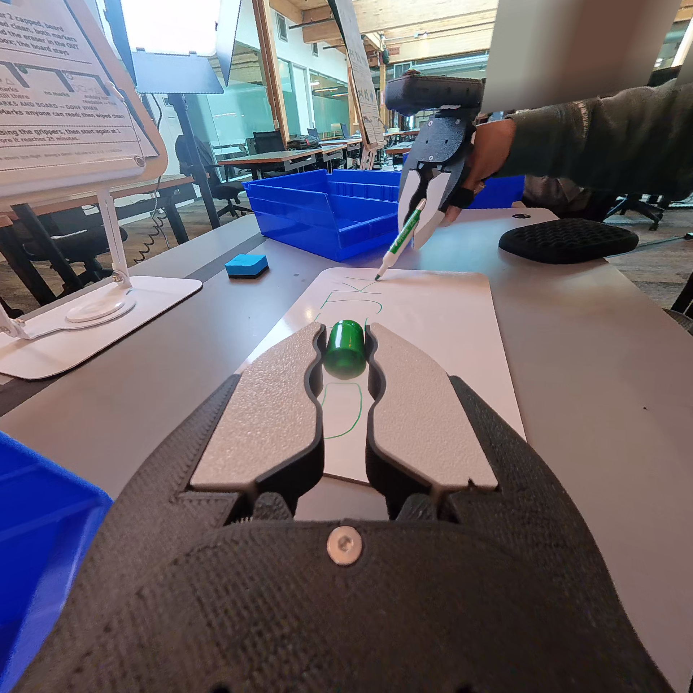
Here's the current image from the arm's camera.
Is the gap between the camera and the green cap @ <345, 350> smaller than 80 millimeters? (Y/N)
N.

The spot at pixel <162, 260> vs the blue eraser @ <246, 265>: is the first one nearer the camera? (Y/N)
N.

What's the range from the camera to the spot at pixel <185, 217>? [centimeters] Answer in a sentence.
The camera sees the spot at pixel <185, 217> at a depth of 443.8 centimeters.

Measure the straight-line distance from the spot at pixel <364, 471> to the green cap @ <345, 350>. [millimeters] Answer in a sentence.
The estimated distance from the green cap @ <345, 350> to the spot at pixel <364, 471> is 97 millimeters.

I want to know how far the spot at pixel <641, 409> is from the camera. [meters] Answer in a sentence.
The camera sees the spot at pixel <641, 409> at a depth of 0.201 meters.

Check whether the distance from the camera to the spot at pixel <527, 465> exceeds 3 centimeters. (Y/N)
Y.

